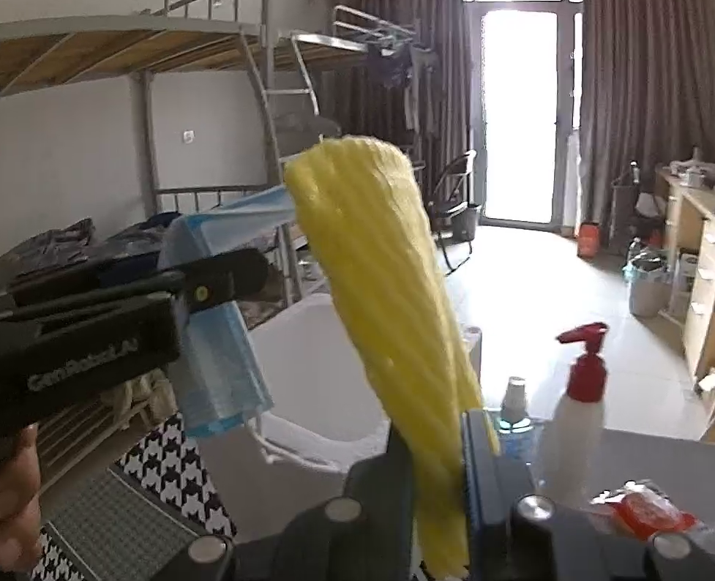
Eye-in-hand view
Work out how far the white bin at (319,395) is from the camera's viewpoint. 41 centimetres
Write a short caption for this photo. Grippers hold a yellow foam net and a blue face mask in a dorm-style room.
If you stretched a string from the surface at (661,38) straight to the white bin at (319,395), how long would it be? 371 centimetres
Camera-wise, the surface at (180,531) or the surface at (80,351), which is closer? the surface at (80,351)
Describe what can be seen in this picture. In a room with metal bunk beds, curtains and a bright glass door, one black gripper holds a blue face mask while another holds a yellow mesh sleeve, with bottles and a red-and-clear wrapped item nearby.
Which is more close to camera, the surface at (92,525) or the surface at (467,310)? the surface at (92,525)
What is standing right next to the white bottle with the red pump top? A small clear spray bottle
